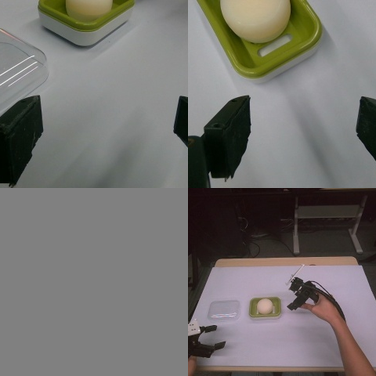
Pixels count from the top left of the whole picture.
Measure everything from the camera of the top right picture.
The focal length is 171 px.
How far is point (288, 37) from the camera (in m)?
0.19
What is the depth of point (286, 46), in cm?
18.3
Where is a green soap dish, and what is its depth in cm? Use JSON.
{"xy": [301, 33], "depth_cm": 18.3}
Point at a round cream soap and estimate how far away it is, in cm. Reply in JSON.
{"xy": [255, 17], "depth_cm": 15.1}
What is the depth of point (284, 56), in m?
0.15
